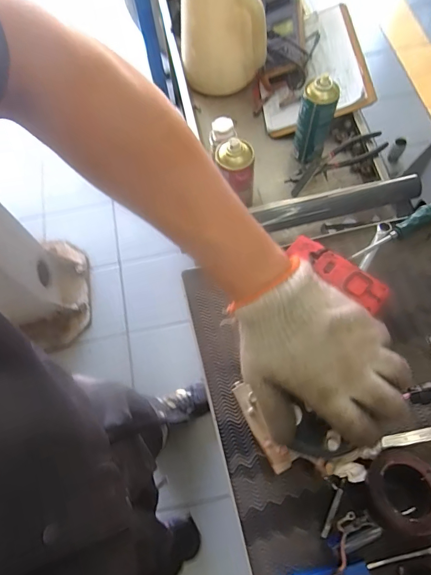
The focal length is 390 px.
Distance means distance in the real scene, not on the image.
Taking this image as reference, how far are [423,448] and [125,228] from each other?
1.36 meters

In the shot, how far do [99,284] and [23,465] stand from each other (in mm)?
1378

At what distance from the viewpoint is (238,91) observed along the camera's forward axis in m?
0.89

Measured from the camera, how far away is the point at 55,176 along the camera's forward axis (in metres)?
1.64

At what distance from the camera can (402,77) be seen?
1785mm

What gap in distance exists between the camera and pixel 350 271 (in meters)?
0.58

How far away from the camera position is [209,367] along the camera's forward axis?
1.904ft

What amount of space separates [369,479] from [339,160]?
0.56 metres

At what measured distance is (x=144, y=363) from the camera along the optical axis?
1.41 metres

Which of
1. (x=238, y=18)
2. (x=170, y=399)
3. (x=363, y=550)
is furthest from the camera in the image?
(x=170, y=399)

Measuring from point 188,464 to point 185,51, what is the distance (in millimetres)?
1175

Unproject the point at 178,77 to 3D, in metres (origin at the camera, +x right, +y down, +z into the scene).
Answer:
(-0.091, -0.526, 0.980)

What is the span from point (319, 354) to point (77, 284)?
1.37 m

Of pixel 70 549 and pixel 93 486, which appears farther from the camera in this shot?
pixel 93 486

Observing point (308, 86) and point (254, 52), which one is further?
point (254, 52)

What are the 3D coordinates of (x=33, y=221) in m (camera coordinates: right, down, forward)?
(-0.771, -0.277, 1.662)

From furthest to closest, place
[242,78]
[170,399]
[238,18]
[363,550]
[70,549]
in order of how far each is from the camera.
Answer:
1. [170,399]
2. [242,78]
3. [238,18]
4. [363,550]
5. [70,549]

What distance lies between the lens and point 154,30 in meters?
1.62

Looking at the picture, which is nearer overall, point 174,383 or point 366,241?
point 366,241

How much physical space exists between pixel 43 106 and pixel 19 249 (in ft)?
3.62

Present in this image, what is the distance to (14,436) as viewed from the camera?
22.1cm

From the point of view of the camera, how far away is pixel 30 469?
0.23 m

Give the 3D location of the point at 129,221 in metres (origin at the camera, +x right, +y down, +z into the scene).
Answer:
(-0.360, -0.275, 1.626)
